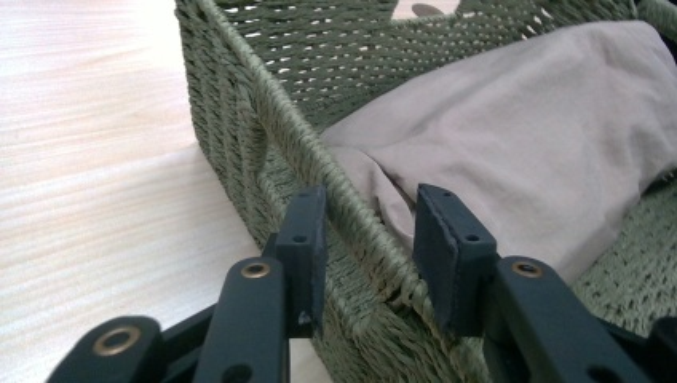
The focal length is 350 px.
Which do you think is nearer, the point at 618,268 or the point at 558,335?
the point at 558,335

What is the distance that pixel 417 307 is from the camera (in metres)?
0.087

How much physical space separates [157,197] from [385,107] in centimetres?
16.8

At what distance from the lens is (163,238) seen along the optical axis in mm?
204

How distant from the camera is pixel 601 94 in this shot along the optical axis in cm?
27.6

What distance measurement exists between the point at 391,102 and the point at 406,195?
0.277 ft

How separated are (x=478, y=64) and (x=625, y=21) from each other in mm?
147

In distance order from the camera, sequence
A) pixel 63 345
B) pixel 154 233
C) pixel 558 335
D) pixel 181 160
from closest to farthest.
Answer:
pixel 558 335 < pixel 63 345 < pixel 154 233 < pixel 181 160

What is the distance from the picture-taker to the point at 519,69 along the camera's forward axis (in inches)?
10.29

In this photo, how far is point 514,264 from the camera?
72 millimetres

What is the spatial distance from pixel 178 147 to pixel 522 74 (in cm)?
25.8

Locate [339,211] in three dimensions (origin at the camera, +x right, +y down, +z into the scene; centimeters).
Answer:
(0.0, 0.6, 10.2)

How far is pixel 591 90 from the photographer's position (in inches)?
10.81

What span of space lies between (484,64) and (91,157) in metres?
0.297

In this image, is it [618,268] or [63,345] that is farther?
[618,268]

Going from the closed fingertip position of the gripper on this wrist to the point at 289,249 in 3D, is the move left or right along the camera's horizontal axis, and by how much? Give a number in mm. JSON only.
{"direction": "left", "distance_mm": 20}

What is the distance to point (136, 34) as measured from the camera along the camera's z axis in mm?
303

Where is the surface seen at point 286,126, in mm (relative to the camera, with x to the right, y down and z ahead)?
(-17, -21, 114)

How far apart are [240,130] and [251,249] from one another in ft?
0.262

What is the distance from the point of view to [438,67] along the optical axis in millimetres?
305

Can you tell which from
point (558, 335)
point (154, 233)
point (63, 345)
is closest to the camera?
point (558, 335)

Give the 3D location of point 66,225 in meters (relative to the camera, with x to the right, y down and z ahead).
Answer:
(-0.155, 0.019, 0.195)

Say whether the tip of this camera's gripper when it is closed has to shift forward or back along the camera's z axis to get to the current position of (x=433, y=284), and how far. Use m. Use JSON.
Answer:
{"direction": "back", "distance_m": 0.028}

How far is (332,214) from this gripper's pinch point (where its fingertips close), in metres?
0.013

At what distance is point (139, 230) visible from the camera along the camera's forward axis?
0.203 m

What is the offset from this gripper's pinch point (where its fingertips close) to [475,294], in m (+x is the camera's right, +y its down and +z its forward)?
(0.020, 0.015, -0.038)

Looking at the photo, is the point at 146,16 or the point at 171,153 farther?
the point at 146,16
